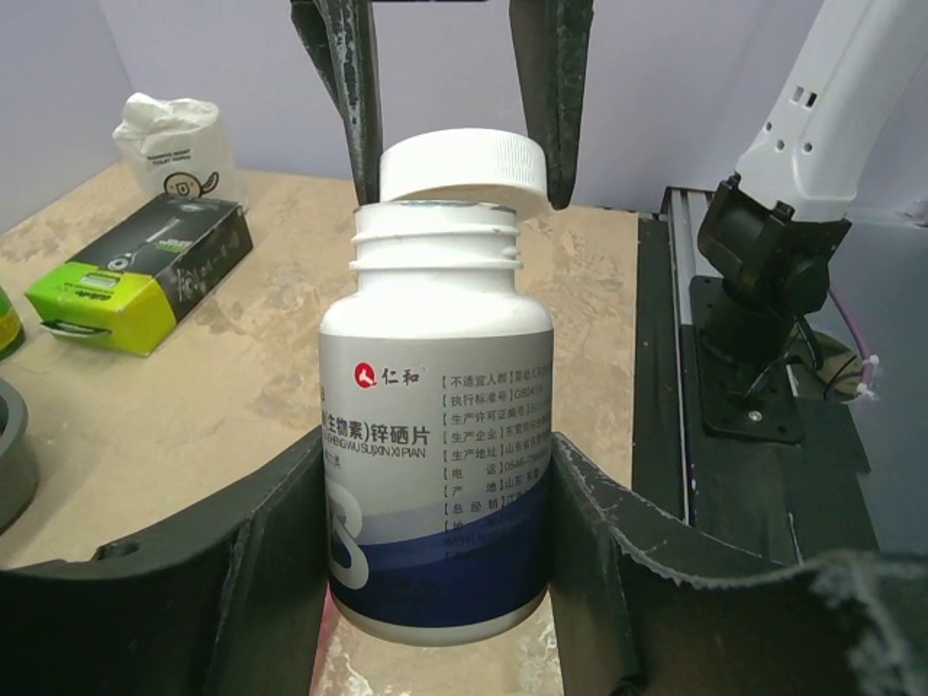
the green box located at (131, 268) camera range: 49.3cm
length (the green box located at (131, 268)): 20.6cm
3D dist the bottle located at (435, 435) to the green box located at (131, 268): 49.7cm
